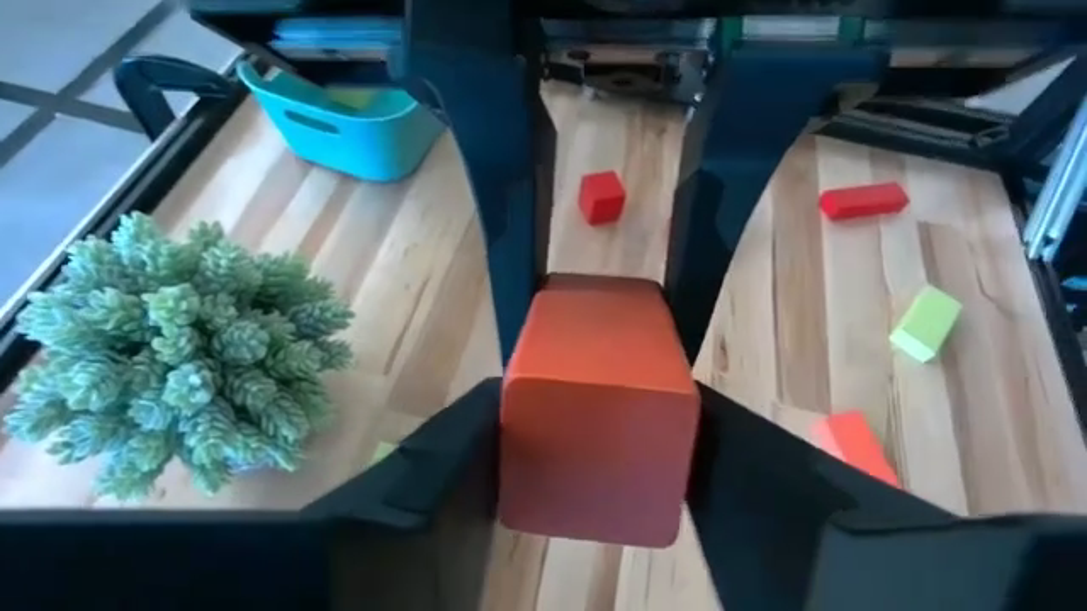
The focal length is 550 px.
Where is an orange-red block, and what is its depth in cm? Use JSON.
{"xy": [598, 391], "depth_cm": 8.2}
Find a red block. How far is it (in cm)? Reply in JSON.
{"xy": [867, 201], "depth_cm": 48.8}
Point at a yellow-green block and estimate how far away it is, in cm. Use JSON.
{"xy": [923, 330], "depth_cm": 42.0}
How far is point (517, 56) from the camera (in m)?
0.106
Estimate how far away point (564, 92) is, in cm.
55.6
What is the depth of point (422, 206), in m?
0.462
